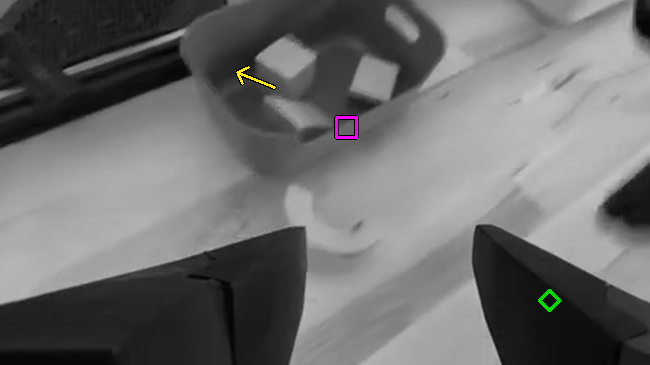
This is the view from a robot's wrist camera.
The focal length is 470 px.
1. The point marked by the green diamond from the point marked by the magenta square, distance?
8.8 inches.
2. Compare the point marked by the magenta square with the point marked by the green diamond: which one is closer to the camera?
The point marked by the green diamond.
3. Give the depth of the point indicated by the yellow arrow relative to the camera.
13.1 inches.
